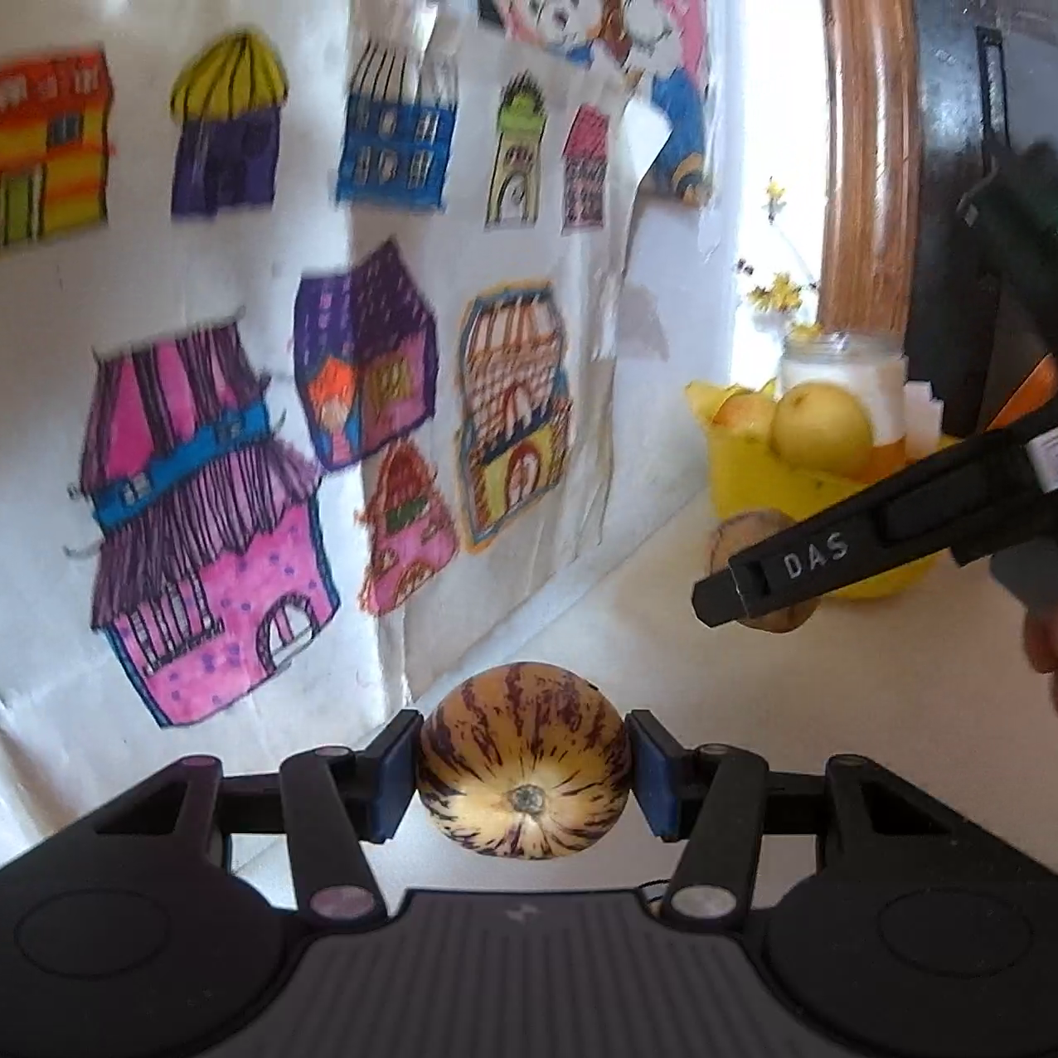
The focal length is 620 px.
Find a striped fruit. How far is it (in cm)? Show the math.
Pixel: (524, 769)
Endpoints: (421, 750), (630, 771)
Size in the image = sqrt((630 - 421)^2 + (771 - 750)^2) = 210 px
Physical size ≈ 4.5 cm
Depth = focal length * physical size / size in the image = 620 * 4.5 / 210 = 13.3 cm
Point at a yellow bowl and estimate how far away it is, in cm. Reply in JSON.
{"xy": [749, 477], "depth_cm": 33.5}
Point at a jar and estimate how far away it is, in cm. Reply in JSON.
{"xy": [870, 365], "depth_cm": 29.8}
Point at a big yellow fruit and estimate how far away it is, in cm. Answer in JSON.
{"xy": [818, 428], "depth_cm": 27.9}
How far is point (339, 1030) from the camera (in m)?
0.04
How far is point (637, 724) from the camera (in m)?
0.13
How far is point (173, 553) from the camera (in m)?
0.15
